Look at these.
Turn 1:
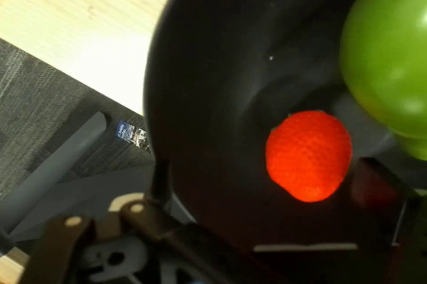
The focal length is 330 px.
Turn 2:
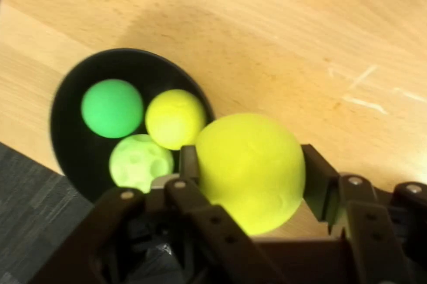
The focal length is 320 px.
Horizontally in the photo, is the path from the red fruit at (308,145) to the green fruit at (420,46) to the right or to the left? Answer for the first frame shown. right
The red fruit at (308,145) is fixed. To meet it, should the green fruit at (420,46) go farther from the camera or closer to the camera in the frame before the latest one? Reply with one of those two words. farther
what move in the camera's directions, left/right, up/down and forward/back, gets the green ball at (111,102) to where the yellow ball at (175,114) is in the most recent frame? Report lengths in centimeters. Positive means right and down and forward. (6.0, 1.2, -0.8)
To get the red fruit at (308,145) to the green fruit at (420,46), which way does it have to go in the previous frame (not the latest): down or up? up
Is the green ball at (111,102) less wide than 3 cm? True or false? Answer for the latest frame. false
